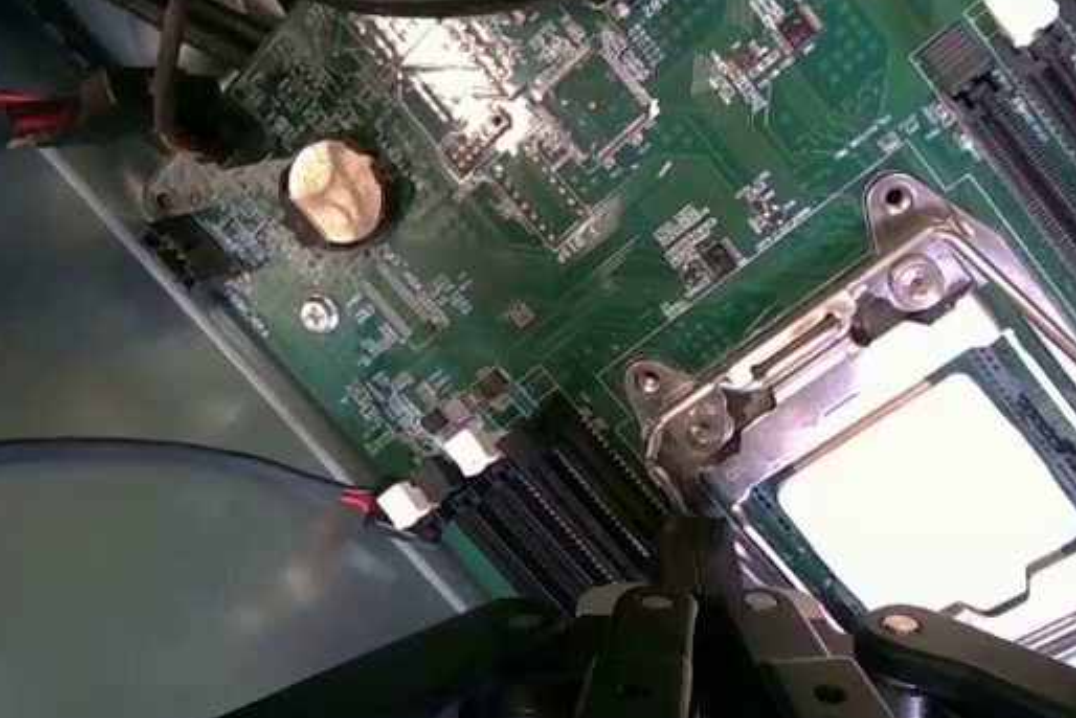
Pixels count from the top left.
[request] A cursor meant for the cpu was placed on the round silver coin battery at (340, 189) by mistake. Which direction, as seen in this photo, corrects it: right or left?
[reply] Right.
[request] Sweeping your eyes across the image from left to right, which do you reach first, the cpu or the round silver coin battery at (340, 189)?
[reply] The round silver coin battery.
